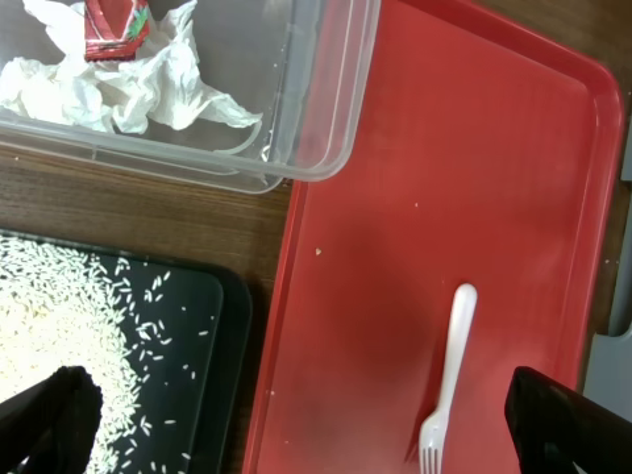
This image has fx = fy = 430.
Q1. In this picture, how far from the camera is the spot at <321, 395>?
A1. The camera is 31.1 cm from the spot at <321, 395>.

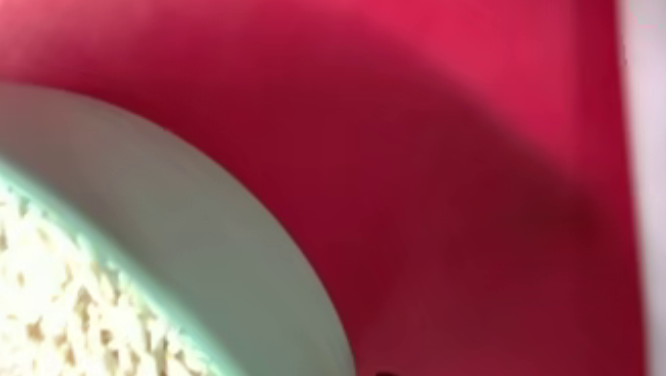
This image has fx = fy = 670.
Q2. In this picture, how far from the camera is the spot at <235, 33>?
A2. The camera is 10.5 cm from the spot at <235, 33>.

